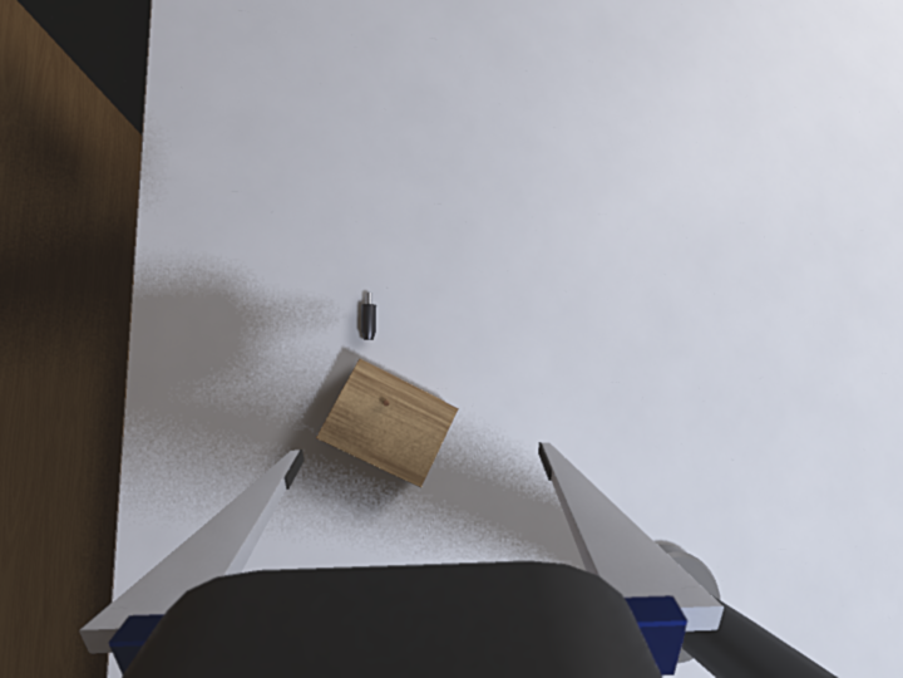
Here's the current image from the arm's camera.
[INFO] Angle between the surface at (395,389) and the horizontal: 0 degrees
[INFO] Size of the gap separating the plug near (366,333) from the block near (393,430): 1.7 centimetres
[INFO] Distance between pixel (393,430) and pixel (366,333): 8.2 centimetres
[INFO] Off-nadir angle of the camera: 13 degrees
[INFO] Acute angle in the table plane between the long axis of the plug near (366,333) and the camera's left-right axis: 89 degrees
